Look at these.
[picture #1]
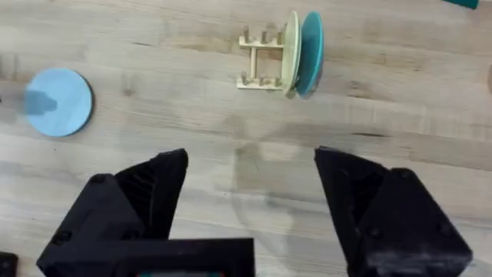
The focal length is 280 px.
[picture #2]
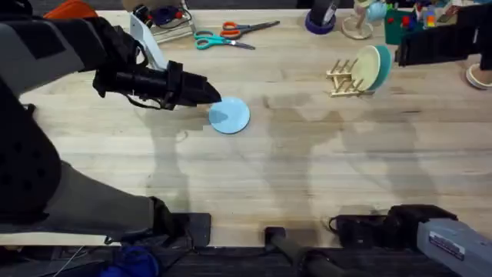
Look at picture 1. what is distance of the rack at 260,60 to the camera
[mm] Its depth is about 465 millimetres.
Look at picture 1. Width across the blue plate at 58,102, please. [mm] Maybe 119 millimetres.
